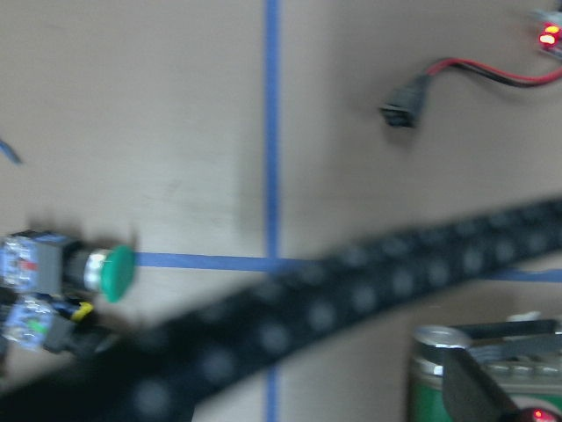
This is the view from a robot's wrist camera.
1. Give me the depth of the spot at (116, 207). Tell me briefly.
The estimated depth of the spot at (116, 207) from the camera is 28.5 centimetres.
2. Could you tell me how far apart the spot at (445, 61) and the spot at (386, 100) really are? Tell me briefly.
The 3D distance between the spot at (445, 61) and the spot at (386, 100) comes to 4.6 centimetres.
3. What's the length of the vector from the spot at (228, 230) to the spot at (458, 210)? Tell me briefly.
The spot at (228, 230) and the spot at (458, 210) sit about 16.2 centimetres from each other.
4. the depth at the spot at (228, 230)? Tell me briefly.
Relative to the camera, the spot at (228, 230) sits at a depth of 28.7 centimetres.
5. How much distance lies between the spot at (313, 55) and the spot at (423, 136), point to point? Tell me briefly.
The distance of the spot at (313, 55) from the spot at (423, 136) is about 9.3 centimetres.
